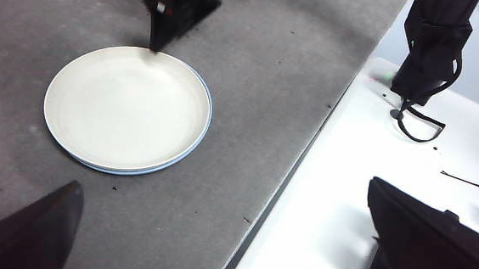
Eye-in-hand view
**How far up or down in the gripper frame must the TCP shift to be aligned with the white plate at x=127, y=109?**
It's 0.13m down in the gripper's frame.

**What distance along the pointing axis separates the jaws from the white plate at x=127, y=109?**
Estimated 0.38m.

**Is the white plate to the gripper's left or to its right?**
Confirmed: left.

